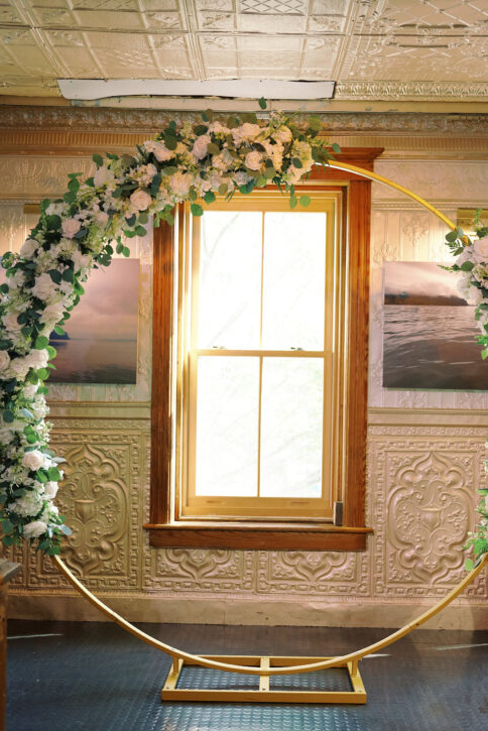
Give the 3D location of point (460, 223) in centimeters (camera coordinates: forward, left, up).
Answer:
(500, -135, 88)

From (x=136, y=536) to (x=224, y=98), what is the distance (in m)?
2.76

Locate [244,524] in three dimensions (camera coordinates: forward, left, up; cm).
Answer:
(512, 0, -102)

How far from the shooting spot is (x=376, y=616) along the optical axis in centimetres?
501

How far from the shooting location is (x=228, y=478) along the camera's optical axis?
532 cm

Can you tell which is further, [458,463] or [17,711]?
[458,463]

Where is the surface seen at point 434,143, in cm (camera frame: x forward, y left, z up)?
(514, -121, 141)

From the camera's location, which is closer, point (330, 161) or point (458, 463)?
point (330, 161)

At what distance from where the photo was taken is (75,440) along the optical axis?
5.21 m

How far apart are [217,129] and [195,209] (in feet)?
1.25

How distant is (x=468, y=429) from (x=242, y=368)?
151 centimetres

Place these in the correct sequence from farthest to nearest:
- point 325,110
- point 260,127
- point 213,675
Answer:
point 325,110, point 213,675, point 260,127

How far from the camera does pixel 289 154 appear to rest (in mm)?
3439

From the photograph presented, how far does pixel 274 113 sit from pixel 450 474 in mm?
2647

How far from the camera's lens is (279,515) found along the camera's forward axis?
526cm

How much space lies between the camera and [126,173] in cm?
356

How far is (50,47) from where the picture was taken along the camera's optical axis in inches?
165

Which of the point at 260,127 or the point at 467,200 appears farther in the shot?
the point at 467,200

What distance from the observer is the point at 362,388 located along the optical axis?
16.7ft

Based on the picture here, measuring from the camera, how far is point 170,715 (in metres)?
3.68

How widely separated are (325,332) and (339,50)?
1849mm

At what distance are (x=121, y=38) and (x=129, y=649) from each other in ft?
10.7

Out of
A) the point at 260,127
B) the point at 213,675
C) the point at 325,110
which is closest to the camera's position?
the point at 260,127
